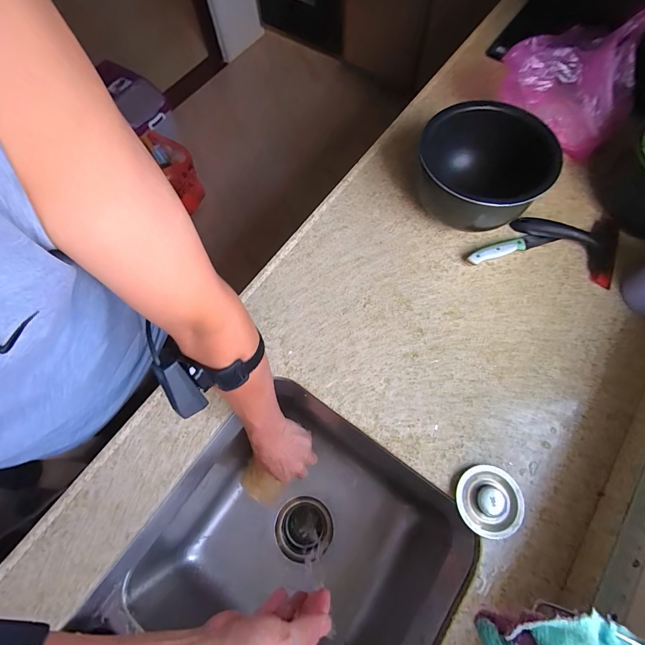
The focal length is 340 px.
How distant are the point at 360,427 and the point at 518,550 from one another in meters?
0.246

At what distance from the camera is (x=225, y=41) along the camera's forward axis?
5.958ft

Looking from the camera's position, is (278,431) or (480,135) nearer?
(278,431)

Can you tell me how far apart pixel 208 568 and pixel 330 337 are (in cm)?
48.1

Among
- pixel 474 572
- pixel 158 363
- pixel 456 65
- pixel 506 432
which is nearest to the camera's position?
pixel 158 363

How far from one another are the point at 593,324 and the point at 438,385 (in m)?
0.267

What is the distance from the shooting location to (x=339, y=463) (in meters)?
0.665

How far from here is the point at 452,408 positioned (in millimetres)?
493

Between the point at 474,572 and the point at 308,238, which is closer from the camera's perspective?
the point at 474,572

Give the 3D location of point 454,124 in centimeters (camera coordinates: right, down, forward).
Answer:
(21.8, -32.8, 55.9)

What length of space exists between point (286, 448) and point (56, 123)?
449mm

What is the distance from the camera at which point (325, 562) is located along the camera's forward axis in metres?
0.619

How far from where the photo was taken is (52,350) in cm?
31.8

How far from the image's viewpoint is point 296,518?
27.61 inches

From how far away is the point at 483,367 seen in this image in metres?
0.511

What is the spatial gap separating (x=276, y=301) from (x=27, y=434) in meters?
0.346

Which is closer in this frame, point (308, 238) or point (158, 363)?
point (158, 363)

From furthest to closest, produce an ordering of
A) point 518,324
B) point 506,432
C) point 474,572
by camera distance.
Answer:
point 518,324
point 506,432
point 474,572

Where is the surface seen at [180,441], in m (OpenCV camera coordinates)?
(-0.205, 0.172, 0.487)

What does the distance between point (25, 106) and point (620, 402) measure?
68.2 centimetres

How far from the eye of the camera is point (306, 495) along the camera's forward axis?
64.7 cm

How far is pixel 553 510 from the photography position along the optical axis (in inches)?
17.49

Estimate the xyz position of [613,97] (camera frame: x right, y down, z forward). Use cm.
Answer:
(52.5, -40.5, 60.7)
